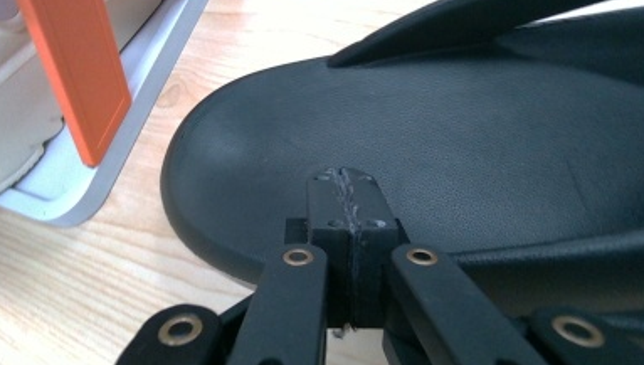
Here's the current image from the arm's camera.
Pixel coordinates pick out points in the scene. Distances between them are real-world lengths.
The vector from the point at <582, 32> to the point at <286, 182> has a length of 4.6 in.
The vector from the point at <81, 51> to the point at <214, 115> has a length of 2.3 in.
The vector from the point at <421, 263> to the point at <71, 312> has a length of 6.3 in.
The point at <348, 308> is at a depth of 3.2 in.
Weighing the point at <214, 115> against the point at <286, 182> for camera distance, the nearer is the point at <286, 182>.
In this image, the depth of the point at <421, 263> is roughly 2.8 in.
